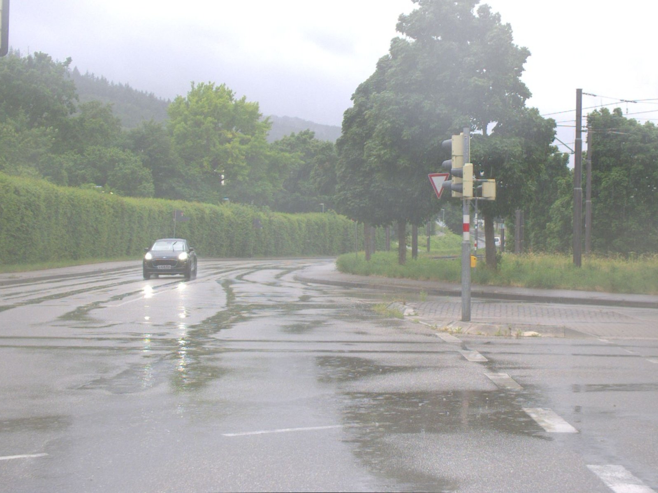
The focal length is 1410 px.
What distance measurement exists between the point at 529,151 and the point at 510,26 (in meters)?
3.86

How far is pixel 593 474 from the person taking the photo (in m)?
9.03

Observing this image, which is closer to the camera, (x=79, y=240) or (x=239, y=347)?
(x=239, y=347)

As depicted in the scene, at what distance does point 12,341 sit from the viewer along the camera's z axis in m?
19.3

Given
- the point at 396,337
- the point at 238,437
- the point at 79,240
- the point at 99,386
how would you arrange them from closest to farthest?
the point at 238,437, the point at 99,386, the point at 396,337, the point at 79,240

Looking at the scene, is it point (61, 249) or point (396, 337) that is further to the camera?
point (61, 249)

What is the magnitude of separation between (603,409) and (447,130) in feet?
111

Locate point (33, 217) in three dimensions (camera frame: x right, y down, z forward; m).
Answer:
(-13.18, -1.29, 62.84)

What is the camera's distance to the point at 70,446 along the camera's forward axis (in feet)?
33.2

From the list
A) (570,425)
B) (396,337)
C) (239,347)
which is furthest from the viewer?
(396,337)

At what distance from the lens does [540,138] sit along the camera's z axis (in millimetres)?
43881

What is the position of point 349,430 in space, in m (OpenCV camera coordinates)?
(0.16, 1.43, 11.03)

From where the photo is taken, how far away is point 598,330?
22533 mm

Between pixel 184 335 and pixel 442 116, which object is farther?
pixel 442 116

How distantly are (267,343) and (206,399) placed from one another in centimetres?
649

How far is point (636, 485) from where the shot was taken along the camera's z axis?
28.3 feet

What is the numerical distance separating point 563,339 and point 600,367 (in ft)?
15.0

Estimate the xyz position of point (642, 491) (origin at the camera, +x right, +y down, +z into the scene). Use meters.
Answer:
(1.88, 1.46, 8.45)

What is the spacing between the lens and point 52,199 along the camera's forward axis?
65519mm

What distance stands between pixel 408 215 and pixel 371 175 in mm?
2161

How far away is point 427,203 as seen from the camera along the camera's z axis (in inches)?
2102

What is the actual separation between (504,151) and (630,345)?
22254 millimetres

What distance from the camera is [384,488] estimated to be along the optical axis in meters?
8.54
